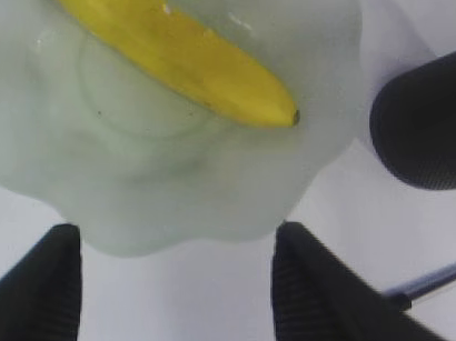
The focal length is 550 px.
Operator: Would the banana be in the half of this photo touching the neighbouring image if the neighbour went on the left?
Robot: yes
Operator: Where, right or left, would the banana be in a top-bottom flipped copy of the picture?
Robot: left
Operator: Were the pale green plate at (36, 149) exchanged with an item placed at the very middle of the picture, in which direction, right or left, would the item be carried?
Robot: left
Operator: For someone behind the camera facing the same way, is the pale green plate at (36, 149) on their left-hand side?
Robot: yes
